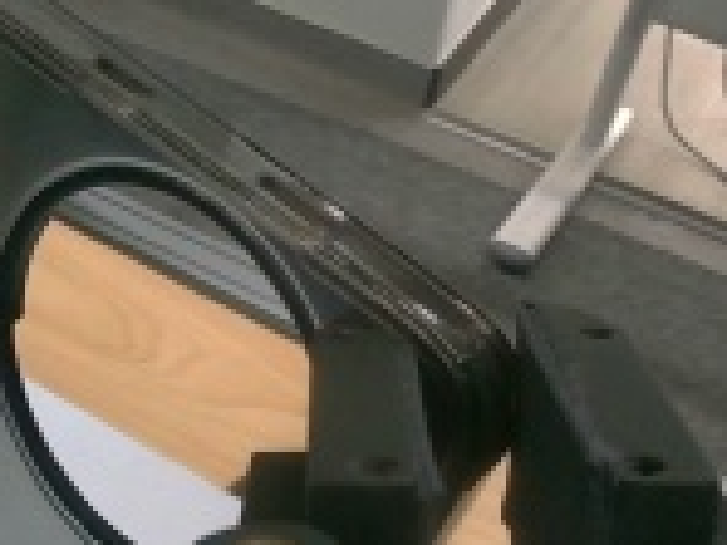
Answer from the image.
Check: point 503,380 nearer than 20 centimetres to camera?
[A] No
[B] Yes
B
farther from camera: point 685,100 than point 272,198?
[A] Yes
[B] No
A
Could you estimate how far point 208,36 is from the camera?
[A] 500 centimetres
[B] 185 centimetres
[C] 113 centimetres
[D] 304 centimetres
B
Next: point 434,311 or point 650,76, which is closer to the camera?
[A] point 434,311
[B] point 650,76
A
